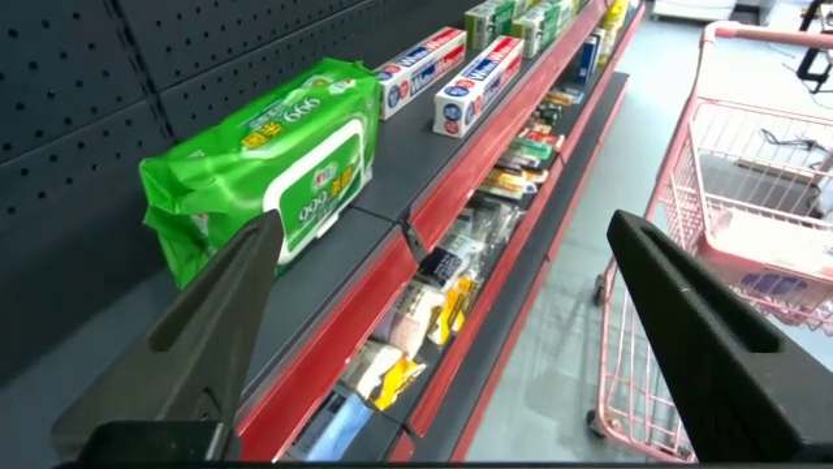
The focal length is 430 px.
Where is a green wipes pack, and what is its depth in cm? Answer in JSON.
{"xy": [281, 158], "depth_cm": 27.6}
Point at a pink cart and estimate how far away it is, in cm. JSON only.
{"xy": [716, 170], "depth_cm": 192.3}
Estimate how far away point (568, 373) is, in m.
1.266
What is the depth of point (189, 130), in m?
0.526
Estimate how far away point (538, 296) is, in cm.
144.7
